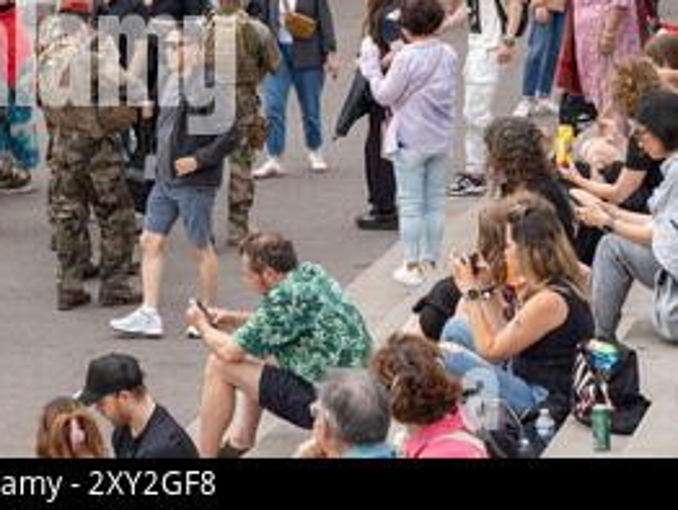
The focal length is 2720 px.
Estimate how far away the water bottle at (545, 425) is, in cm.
1067.2
